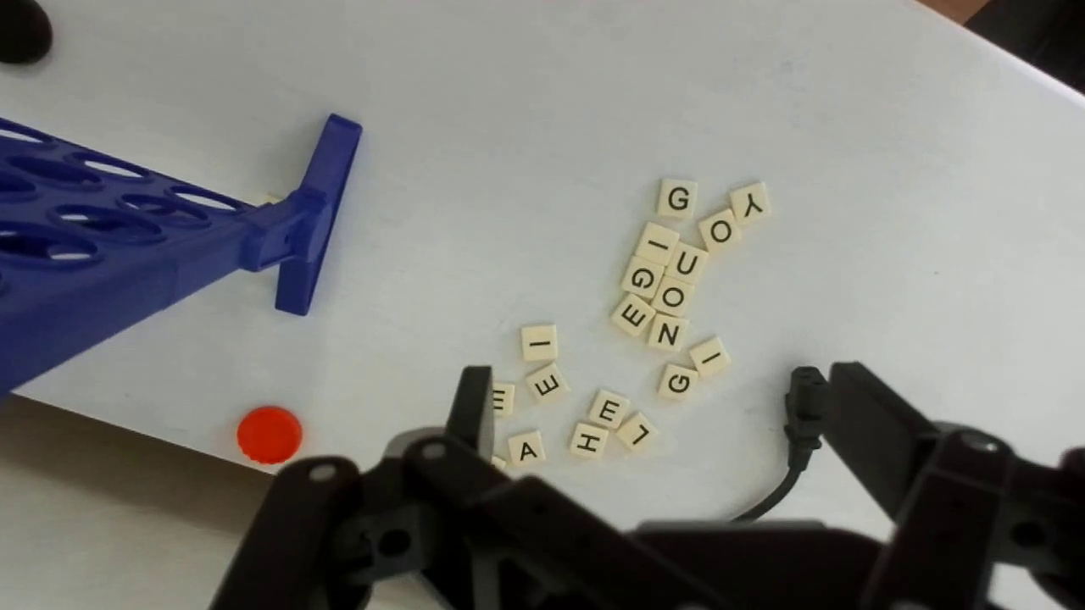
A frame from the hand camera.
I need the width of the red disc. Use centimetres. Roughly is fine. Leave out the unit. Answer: 3
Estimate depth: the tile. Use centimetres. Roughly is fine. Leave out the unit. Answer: 35
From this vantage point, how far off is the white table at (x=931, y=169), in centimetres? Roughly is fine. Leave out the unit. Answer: 32
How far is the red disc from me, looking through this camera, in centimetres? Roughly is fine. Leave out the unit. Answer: 33
